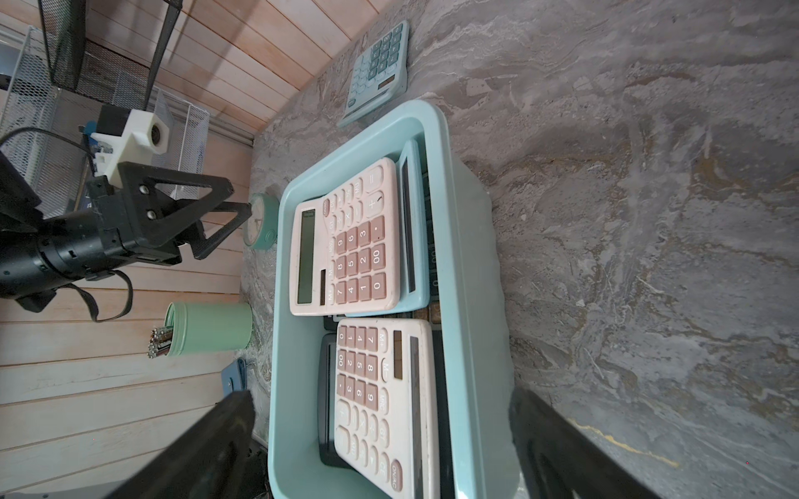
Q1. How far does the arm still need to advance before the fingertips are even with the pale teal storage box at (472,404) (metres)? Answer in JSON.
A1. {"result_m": 0.037}

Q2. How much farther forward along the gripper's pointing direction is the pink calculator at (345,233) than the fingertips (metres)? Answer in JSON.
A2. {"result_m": 0.181}

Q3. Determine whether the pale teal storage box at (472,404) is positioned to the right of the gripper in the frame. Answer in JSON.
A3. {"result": true}

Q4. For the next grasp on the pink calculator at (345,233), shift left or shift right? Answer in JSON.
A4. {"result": "left"}

